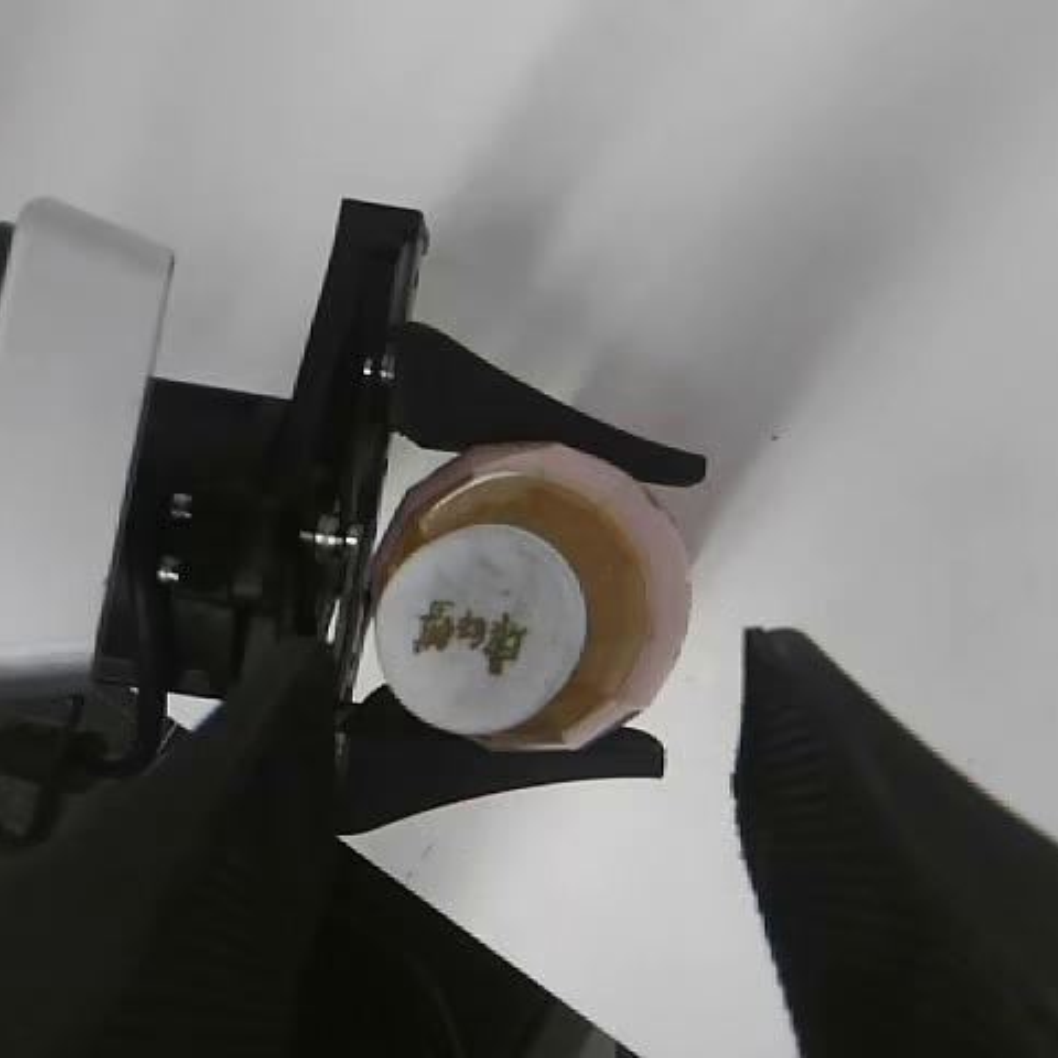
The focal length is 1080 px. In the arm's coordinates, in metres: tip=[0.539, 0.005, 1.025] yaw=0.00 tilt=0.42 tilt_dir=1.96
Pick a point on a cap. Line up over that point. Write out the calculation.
Cap: pixel (483, 629)
Going straight down, the gripper lands at: (578, 647)
Offset right in the picture ≈ -0.014 m
Offset up in the picture ≈ 0.003 m
Picture right, in the arm's axes = (cos(yaw), sin(yaw)) = (cos(0.00), sin(0.00)) = (1.000, 0.000)
Picture up, in the arm's axes = (-sin(yaw), cos(yaw)) = (0.000, 1.000)
Move = offset right * picture right + offset up * picture up = -0.014 * (1.000, 0.000) + 0.003 * (0.000, 1.000) = (-0.014, 0.003) m
New position = tip + move = (0.539, 0.005) + (-0.014, 0.003) = (0.525, 0.008) m
Distance to move = sqrt((-0.014)^2 + 0.003^2) = 0.014 m
Lined up before the move (within 0.02 m)? 0.014 < 0.02, so yes
